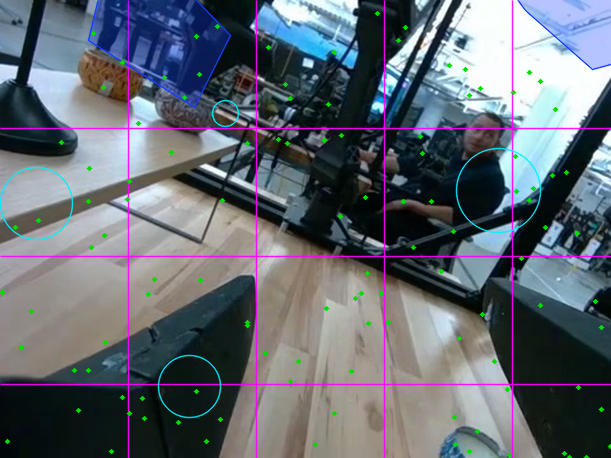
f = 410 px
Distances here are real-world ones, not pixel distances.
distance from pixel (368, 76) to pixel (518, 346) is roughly 62.5 cm
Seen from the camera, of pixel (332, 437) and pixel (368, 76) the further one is pixel (368, 76).
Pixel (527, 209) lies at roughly 71.5 cm from the camera.
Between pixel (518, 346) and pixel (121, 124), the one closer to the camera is pixel (518, 346).
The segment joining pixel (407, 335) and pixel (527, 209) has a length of 34.8 cm.
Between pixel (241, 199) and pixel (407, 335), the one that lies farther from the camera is pixel (241, 199).
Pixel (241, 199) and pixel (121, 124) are 40.5 cm apart.
